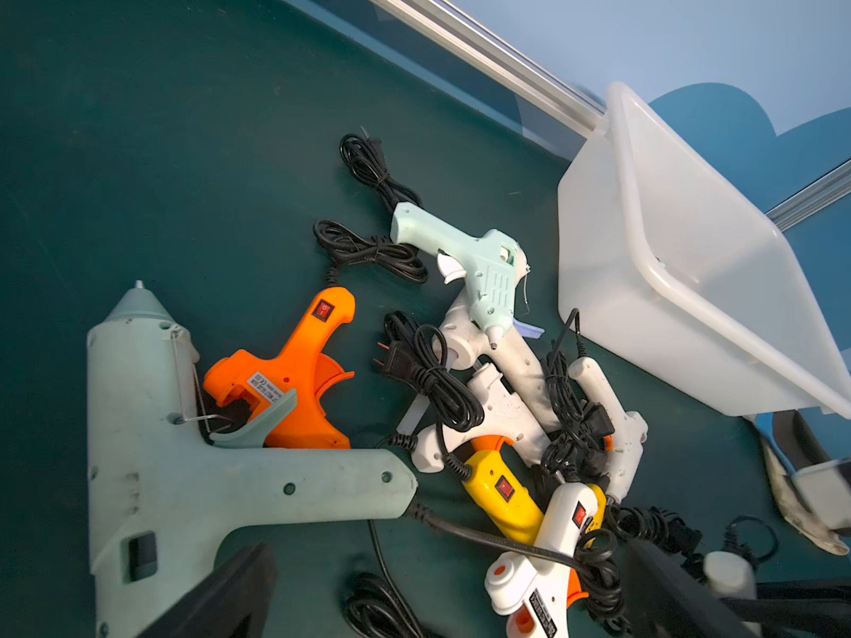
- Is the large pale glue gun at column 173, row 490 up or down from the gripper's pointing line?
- You'd move down.
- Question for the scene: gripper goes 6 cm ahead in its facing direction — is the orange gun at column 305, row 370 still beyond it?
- Yes.
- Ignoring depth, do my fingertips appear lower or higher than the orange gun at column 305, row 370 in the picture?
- In the picture, the fingertips appear lower than the orange gun at column 305, row 370.
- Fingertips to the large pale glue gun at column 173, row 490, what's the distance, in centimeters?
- 13.6 cm from the fingertips.
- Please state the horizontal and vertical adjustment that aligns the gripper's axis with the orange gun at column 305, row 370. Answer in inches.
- Go 3.6 in to the left and 1.1 in down.
